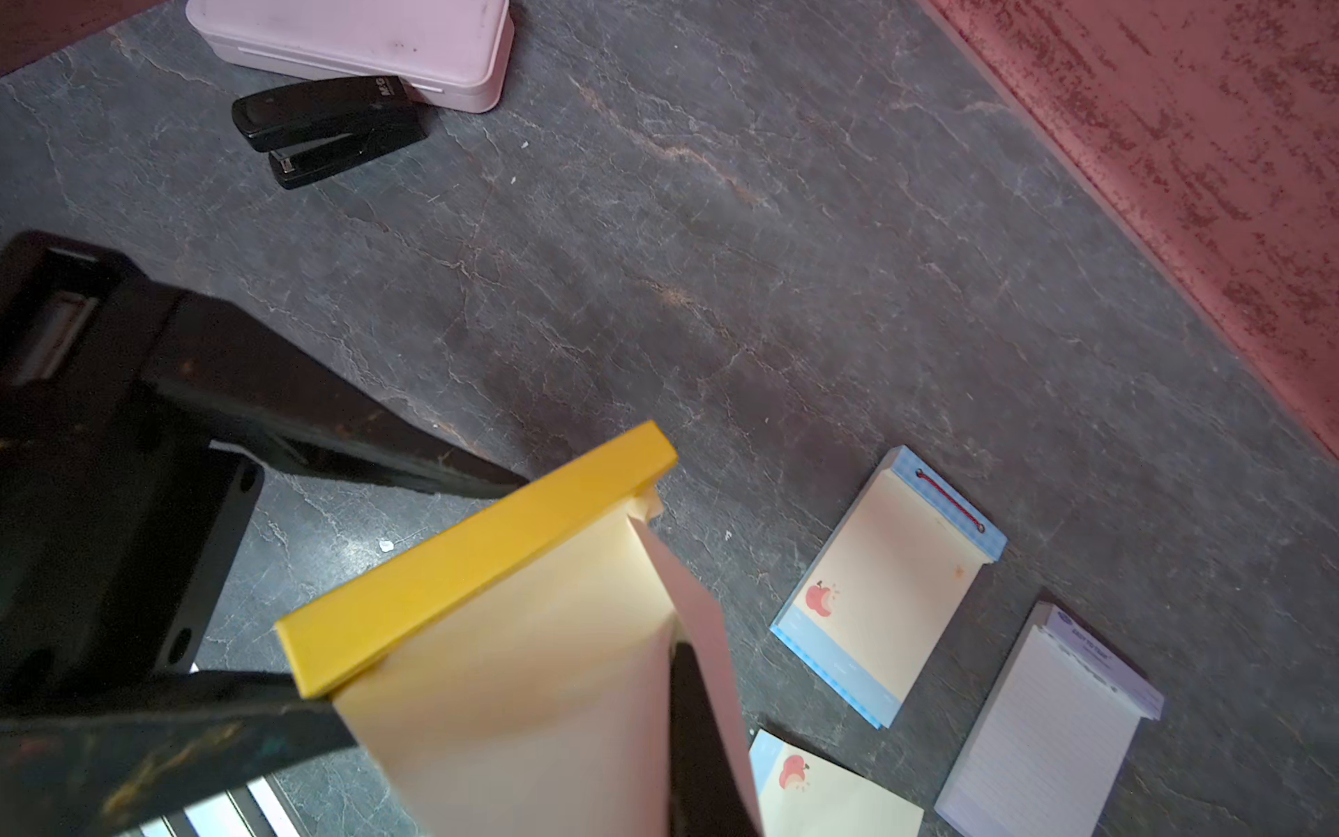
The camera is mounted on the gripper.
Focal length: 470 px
Q1. will need to grip the plain cream page @ <899, 565>, how wide is it
Reply in plain English.
A1. roughly 92 mm

Q2. What distance is the plain cream page @ <899, 565> from the camera at? Reply in plain English.
A2. That's 318 mm.

